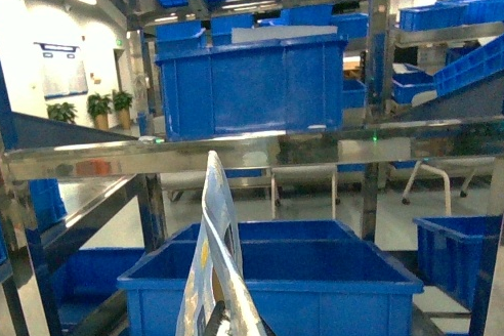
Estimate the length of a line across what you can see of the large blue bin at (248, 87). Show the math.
Actual span ≈ 32.3 cm
Edge pixels: (163, 93), (342, 81)
Span in pixels = √((342 − 163)² + (93 − 81)²) = 179 px
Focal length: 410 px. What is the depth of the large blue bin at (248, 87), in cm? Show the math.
Distance from the camera = focal length × actual span ÷ span in pixels = 410 × 32.3 ÷ 179 = 74.0 cm
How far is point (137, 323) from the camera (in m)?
0.705
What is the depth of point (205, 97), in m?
0.785
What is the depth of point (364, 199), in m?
1.200
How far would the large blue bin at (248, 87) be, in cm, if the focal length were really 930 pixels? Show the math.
Distance from the camera = focal length × actual span ÷ span in pixels = 930 × 32.3 ÷ 179 = 167.8 cm
